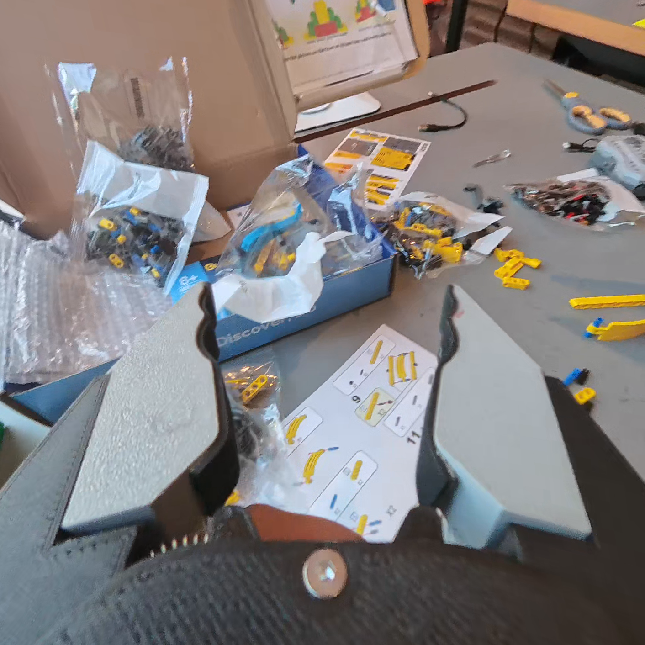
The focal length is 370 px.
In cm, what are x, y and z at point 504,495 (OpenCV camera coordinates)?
(3.1, 2.9, 6.3)

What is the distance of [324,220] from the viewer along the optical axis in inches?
15.02

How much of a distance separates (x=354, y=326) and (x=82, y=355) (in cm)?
23.4

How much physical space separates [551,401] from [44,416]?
1.107ft

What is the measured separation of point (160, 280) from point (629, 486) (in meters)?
0.399

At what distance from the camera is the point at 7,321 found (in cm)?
28.6

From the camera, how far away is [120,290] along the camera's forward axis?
380mm

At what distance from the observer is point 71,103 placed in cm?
35.2

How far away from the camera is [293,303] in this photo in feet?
0.941

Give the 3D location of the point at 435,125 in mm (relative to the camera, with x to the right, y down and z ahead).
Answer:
(179, -312, 572)

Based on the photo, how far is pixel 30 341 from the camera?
0.930 feet

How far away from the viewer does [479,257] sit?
1.284 ft

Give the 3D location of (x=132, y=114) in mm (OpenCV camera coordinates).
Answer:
(-189, -208, 368)

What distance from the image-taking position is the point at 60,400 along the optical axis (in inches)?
11.03

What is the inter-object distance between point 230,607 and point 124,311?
360 mm

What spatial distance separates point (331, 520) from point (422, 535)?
8.38 inches

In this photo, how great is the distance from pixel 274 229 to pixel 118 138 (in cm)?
17.8

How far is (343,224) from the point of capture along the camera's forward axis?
365 millimetres
